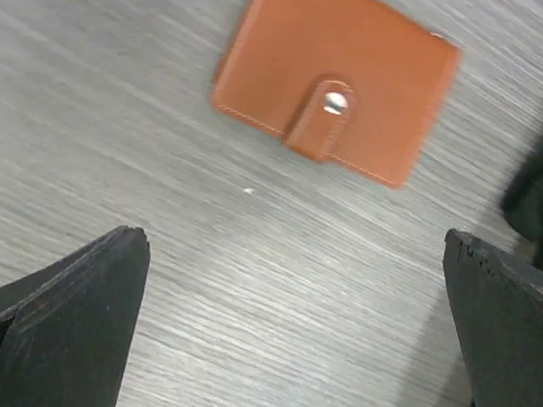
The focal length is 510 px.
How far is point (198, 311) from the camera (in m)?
0.25
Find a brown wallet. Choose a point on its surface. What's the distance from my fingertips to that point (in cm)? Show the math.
Where the fingertips would meet: at (295, 241), depth ≈ 14.9 cm
Brown wallet: at (326, 70), depth ≈ 23.5 cm
Forward = object depth - fingertip depth = 23.5 - 14.9 = 8.6 cm
Right of the fingertips ≈ 1.3 cm
Down from the fingertips ≈ -6.8 cm
Straight-line distance = √(forward² + right² + down²) = √(8.6² + 1.3² + (-6.8)²) = 11.0 cm
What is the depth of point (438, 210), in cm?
27.6
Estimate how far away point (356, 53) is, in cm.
23.8
